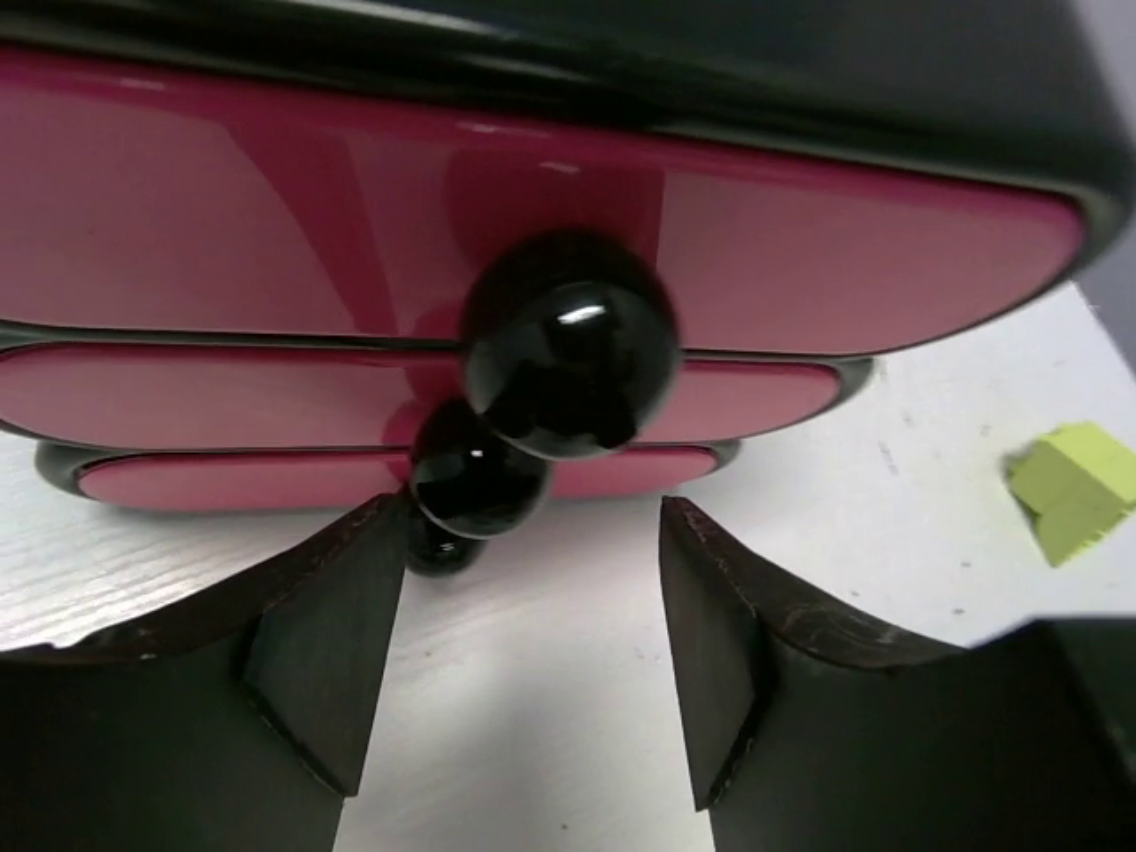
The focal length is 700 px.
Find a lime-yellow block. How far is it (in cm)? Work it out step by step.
Pixel: (1074, 480)
Edges: (1052, 433), (1105, 533)
Apparent size = √((1105 - 1052)² + (533 - 433)²) = 113 px
Actual size ≈ 4.6 cm
Distance = focal length × actual size / apparent size = 700 × 4.6 / 113 = 28.5 cm
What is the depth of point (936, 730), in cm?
4.5
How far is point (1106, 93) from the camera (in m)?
0.098
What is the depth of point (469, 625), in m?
0.228
